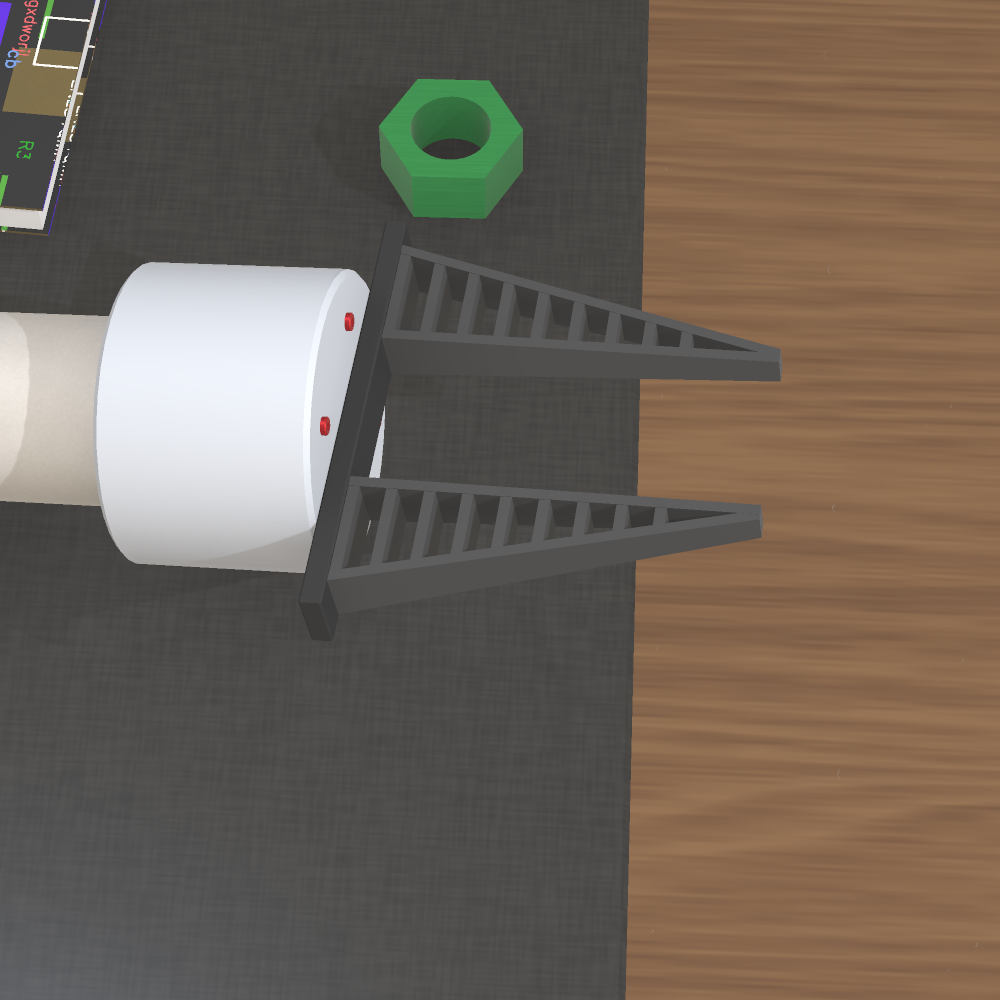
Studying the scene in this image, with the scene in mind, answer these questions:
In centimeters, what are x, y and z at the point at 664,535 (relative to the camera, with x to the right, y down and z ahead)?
(4.1, 0.9, 70.5)

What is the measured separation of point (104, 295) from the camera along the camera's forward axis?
2.809ft

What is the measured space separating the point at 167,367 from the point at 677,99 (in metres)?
1.07

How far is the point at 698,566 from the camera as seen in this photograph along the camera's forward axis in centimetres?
156.6

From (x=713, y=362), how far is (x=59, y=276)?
0.755 feet

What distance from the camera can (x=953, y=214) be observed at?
1.70 metres

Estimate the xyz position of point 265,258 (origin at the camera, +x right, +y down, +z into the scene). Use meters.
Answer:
(-0.072, -0.074, 0.863)

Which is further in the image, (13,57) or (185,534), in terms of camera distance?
(13,57)

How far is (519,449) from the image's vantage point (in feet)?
2.71

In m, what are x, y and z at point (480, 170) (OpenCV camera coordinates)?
(-0.006, -0.100, 0.855)

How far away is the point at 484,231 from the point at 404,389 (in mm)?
63

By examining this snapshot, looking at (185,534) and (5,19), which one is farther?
(5,19)

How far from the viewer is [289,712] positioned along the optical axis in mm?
781

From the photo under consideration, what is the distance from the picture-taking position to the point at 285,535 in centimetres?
71.9

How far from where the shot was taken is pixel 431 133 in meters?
0.88

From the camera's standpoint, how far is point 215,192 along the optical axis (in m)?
0.88

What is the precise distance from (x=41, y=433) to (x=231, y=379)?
0.06 metres

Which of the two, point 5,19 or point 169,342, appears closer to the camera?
point 169,342

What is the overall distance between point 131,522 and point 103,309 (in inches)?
5.69

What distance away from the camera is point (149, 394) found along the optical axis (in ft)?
2.34

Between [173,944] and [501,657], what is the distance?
0.12m
